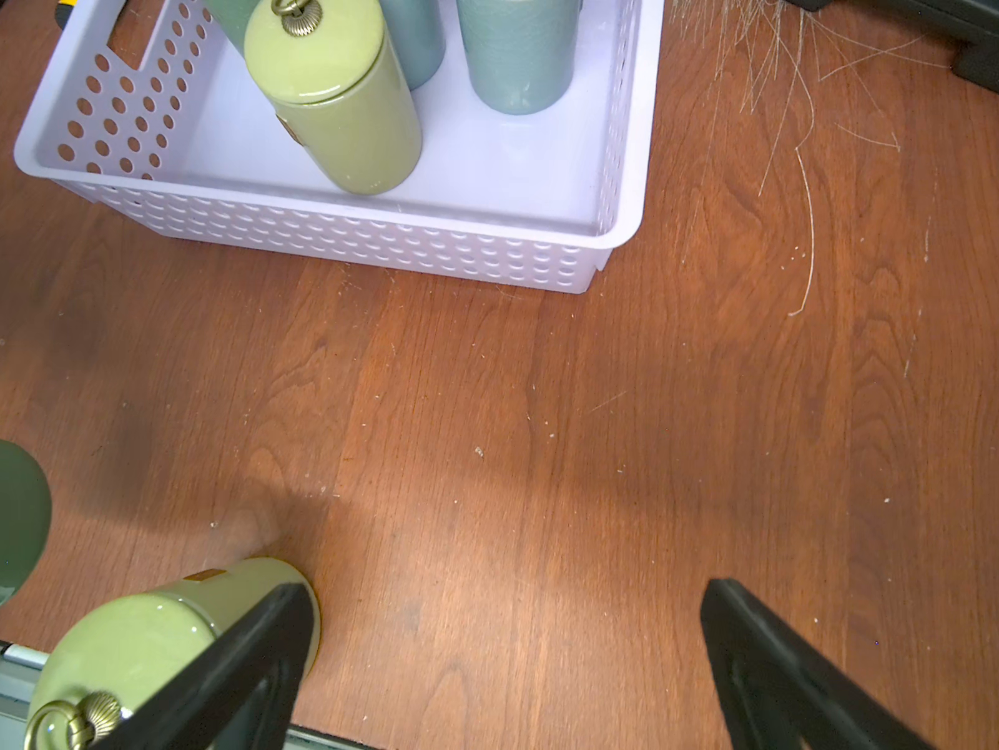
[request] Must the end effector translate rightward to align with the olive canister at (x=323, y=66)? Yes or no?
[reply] No
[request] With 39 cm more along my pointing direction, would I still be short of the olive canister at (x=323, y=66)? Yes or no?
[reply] No
